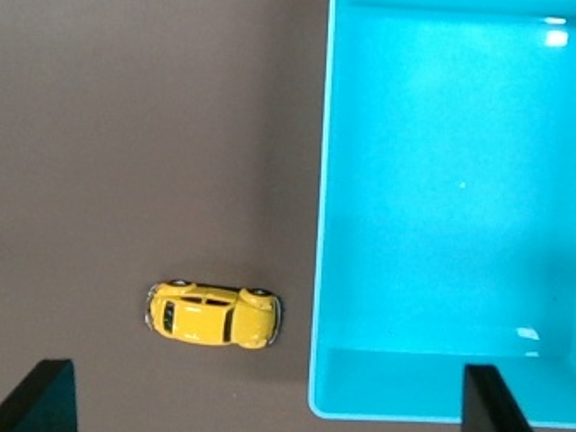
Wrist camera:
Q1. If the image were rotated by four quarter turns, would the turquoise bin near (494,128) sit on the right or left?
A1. right

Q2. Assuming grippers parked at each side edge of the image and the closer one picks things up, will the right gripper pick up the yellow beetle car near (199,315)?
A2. no

